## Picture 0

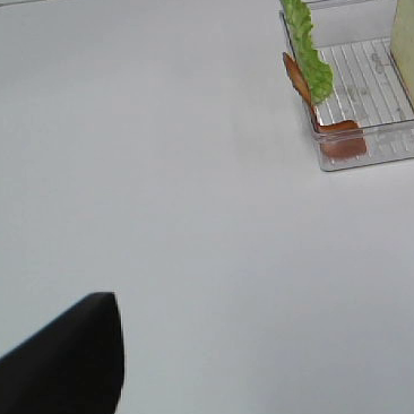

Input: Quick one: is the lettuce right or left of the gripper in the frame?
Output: Right
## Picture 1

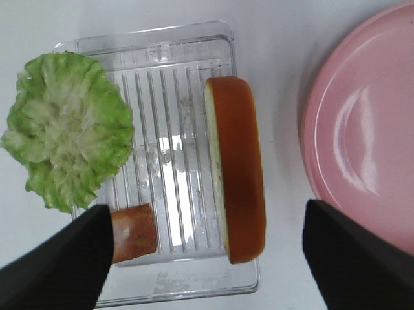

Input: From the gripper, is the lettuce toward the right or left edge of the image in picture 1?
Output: Left
